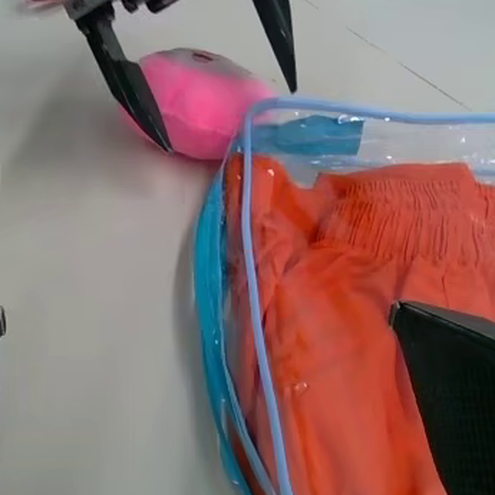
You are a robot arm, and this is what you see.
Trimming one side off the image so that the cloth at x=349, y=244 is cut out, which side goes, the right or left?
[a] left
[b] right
b
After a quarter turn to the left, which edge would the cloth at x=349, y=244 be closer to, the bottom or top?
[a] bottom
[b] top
b
